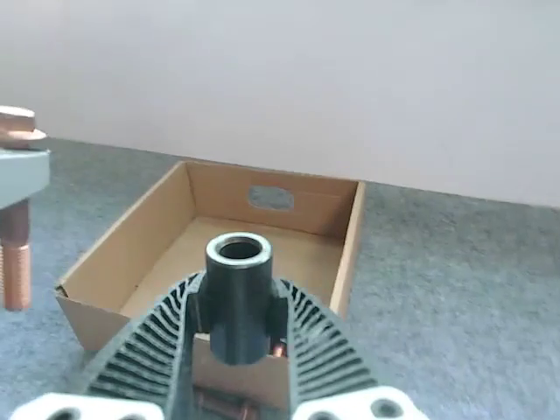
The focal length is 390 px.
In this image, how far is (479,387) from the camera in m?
0.261

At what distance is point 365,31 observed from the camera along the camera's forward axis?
0.377m

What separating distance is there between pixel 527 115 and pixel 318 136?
20.8cm

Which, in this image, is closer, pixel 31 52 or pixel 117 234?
pixel 117 234

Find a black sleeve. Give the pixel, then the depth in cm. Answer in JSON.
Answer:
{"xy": [237, 293], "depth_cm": 10.8}

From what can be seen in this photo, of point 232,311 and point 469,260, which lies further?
point 469,260

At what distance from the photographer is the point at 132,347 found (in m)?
0.092

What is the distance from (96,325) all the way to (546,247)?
1.273ft

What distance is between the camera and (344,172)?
0.475 m

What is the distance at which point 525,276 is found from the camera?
340mm

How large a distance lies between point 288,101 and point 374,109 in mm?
97

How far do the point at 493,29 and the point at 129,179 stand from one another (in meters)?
0.446

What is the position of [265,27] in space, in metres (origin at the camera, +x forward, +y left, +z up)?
(0.406, 0.021, 0.187)

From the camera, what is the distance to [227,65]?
0.445 meters

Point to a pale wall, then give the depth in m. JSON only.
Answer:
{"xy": [305, 80], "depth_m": 0.425}

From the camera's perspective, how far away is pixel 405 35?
0.368 meters

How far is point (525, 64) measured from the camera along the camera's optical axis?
0.350 meters

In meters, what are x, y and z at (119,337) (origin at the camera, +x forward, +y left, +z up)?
(0.094, 0.040, -0.030)

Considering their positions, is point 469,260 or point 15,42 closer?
point 469,260
